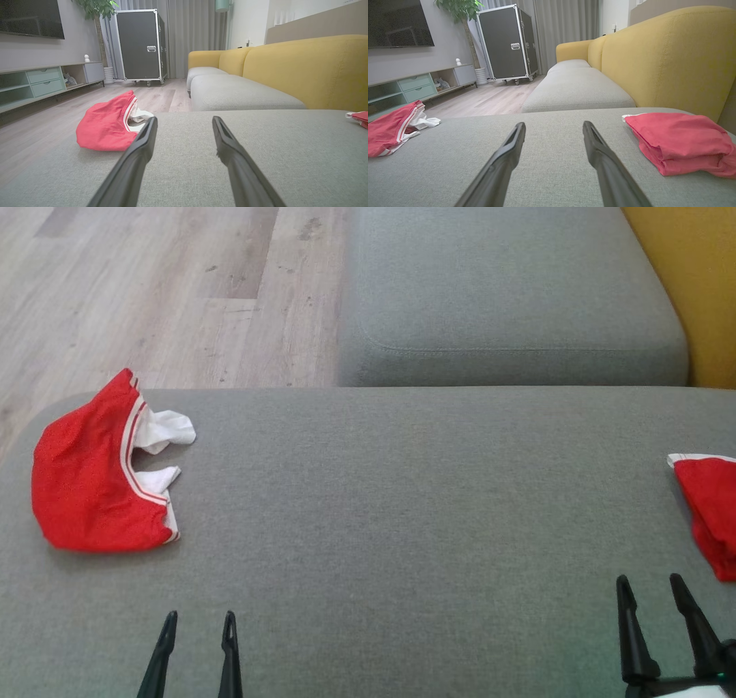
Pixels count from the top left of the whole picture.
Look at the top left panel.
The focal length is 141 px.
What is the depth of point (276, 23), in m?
1.668
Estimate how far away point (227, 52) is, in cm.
234.4
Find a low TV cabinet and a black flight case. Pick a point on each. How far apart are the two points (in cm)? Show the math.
Low TV cabinet: pixel (43, 80), depth: about 157.7 cm
Black flight case: pixel (140, 46), depth: about 250.6 cm
Gap in the image plane: about 119.3 cm
Depth gap = 250.6 - 157.7 = 92.9 cm
Distance = sqrt(gap in the image plane^2 + depth gap^2) = sqrt(119.3^2 + 92.9^2) = 151.2 cm
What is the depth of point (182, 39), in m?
3.514
